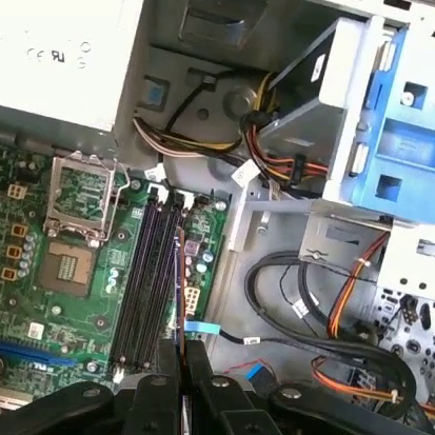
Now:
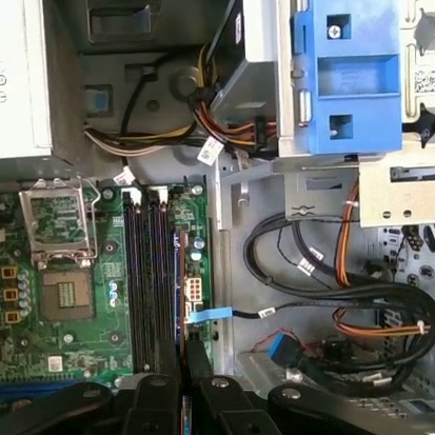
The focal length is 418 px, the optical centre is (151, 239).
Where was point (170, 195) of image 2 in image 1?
[194, 203]
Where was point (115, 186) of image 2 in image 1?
[144, 179]
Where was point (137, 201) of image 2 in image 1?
[162, 200]
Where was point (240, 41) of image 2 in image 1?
[317, 80]
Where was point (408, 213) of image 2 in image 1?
[423, 285]
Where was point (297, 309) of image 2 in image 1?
[280, 346]
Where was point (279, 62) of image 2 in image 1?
[349, 111]
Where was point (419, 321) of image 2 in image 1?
[393, 390]
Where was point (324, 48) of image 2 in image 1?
[394, 111]
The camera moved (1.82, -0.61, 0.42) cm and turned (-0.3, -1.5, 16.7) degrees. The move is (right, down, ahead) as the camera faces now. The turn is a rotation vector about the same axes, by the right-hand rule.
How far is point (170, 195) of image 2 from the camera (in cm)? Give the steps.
Match in image 1: (194, 203)
Lens distortion: small
With the camera's turn undone = (194, 203) rotated by (0.3, 1.5, -16.7) degrees = (192, 188)
Parallax in x = 192 − 170 = 22 px
Pixels from centre = 192 − 151 = 41 px
Depth = (focal length × move right − pixels from centre × move ahead) ÷ parallax = (418 × 1.82 − 41 × 0.42) ÷ 22 = (760.76 − 17.22) ÷ 22 = 743.54 ÷ 22 = 33.8 cm
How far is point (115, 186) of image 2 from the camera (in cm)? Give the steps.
Match in image 1: (144, 179)
Lens distortion: small
With the camera's turn undone = (144, 179) rotated by (0.3, 1.5, -16.7) degrees = (138, 180)
Parallax in x = 138 − 115 = 23 px
Pixels from centre = 138 − 151 = -13 px
Depth = (focal length × move right − pixels from centre × move ahead) ÷ parallax = (418 × 1.82 − (-13) × 0.42) ÷ 23 = (760.76 − (-5.46)) ÷ 23 = 766.22 ÷ 23 = 33.3 cm
